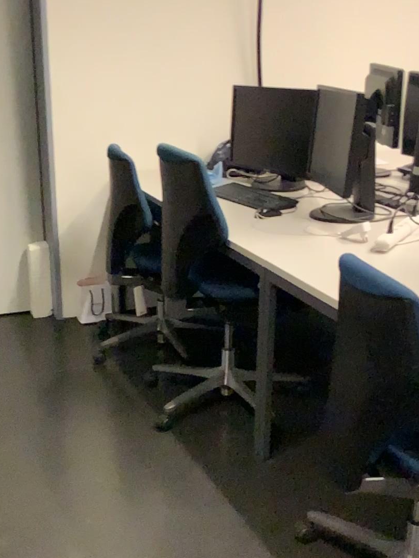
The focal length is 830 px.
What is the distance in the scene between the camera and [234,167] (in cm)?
384

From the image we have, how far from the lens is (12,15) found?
3860 millimetres

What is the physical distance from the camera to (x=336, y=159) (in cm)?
300

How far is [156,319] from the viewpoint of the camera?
10.3ft

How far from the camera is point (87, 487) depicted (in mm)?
2707

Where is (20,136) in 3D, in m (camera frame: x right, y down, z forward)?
(-0.92, -0.70, 4.03)

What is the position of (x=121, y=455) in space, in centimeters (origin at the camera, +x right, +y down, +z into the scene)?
(-31, 63, 291)

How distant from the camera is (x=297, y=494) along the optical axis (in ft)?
8.80

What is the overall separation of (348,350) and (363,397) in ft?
0.42

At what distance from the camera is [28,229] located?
4.14 m

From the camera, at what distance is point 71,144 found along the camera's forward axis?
396cm

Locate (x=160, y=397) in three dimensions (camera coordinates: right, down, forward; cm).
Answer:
(-19, 48, 329)

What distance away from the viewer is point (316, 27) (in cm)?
431

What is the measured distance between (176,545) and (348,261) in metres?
1.02
